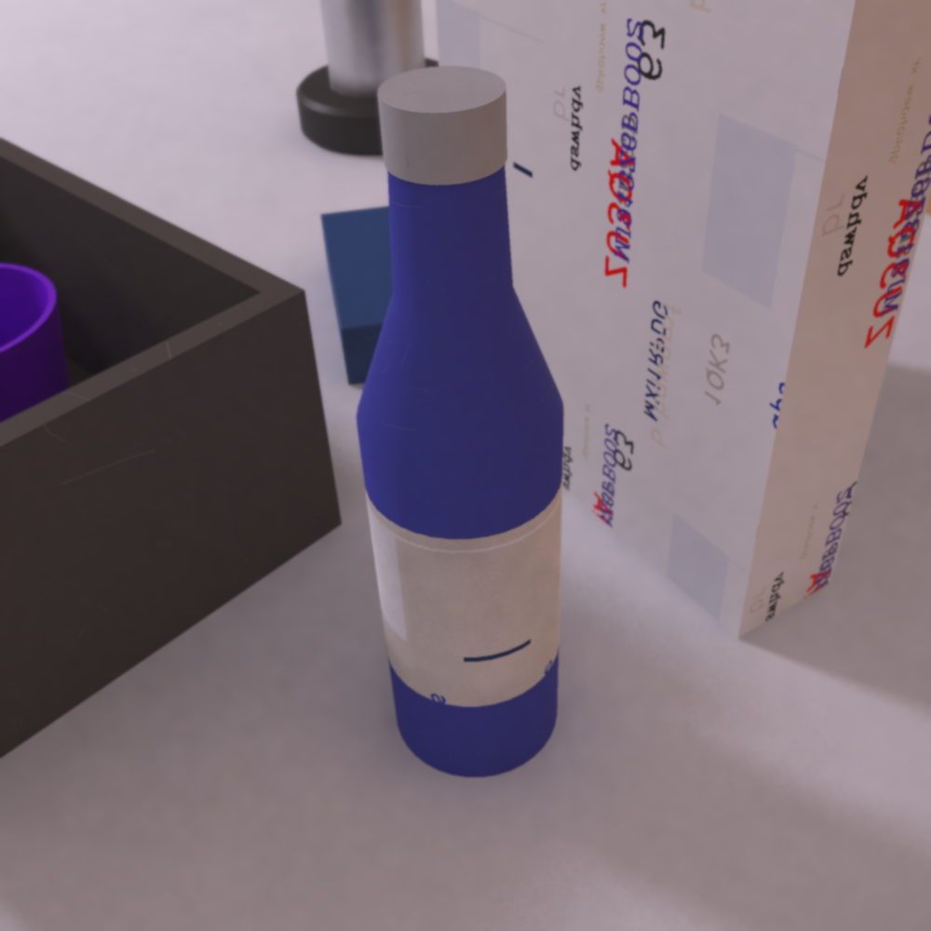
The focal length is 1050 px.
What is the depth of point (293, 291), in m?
0.396
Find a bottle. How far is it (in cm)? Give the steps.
Location: (461, 442)
Edge pixels: (359, 434), (563, 408)
Size in the image = √((563 - 359)² + (434 - 408)²) = 206 px
Actual size ≈ 5.8 cm
Depth = focal length · actual size / size in the image = 1050 · 5.8 / 206 = 29.6 cm
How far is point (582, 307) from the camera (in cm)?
41.6
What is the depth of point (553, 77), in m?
0.376
